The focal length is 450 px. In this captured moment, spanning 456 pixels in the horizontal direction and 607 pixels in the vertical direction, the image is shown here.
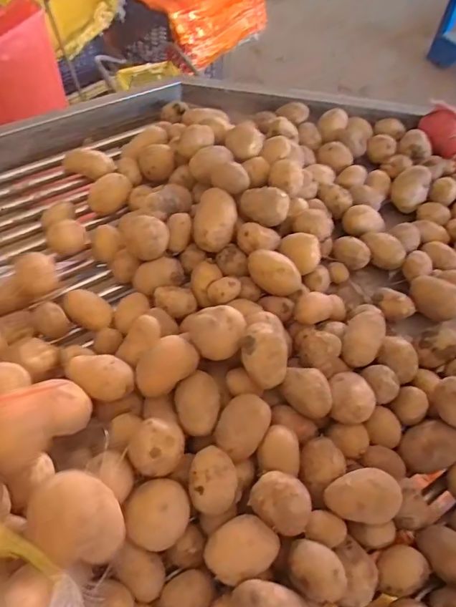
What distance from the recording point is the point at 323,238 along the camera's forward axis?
70.7cm

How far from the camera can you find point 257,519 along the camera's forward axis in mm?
466

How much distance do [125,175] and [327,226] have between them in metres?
0.367

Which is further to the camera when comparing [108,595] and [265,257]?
[265,257]

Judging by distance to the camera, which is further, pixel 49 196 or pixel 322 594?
pixel 49 196

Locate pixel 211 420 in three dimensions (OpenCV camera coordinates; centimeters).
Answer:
(-1.8, 13.3, 51.3)

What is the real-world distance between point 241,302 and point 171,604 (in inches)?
14.17

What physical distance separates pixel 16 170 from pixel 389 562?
0.831m

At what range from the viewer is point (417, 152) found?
0.916 metres

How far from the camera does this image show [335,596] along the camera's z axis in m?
0.428

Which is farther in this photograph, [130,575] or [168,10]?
[168,10]

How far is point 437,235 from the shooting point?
83.6cm

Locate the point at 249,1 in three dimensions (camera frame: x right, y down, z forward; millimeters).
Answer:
(91, -1265, 1884)

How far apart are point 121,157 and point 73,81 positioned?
41.32 inches

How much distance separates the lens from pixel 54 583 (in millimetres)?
350

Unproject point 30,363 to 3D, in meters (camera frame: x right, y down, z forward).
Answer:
(-0.229, 0.069, 0.524)

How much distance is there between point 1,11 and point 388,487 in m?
1.609

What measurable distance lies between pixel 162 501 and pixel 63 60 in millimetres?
1596

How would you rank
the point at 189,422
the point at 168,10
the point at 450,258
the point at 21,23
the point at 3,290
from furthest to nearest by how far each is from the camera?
the point at 168,10 → the point at 21,23 → the point at 450,258 → the point at 3,290 → the point at 189,422

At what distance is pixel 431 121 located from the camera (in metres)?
0.964

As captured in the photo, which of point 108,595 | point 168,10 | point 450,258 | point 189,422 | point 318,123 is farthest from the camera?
point 168,10

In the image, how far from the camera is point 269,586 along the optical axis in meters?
0.429

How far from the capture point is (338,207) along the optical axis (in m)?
0.794
